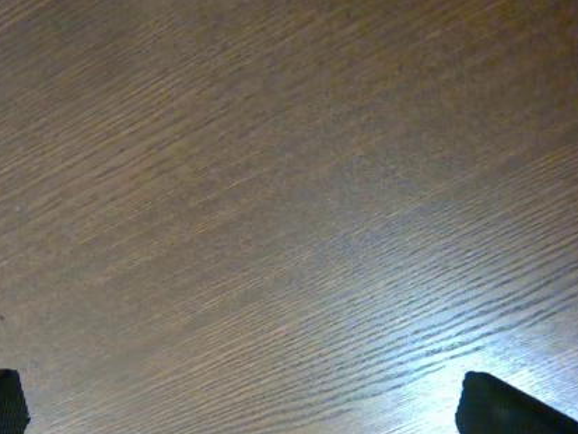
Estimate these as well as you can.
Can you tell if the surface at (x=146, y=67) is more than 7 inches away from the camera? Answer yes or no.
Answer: yes
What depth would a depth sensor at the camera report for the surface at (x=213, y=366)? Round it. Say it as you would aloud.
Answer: ten inches
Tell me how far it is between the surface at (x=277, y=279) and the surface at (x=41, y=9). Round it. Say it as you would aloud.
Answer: seven inches
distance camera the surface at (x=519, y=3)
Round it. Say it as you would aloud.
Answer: nine inches
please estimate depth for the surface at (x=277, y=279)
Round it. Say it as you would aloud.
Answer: ten inches
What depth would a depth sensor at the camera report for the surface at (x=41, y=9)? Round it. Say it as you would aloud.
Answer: eight inches
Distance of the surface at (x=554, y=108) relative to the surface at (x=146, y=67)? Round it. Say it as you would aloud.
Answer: eight inches
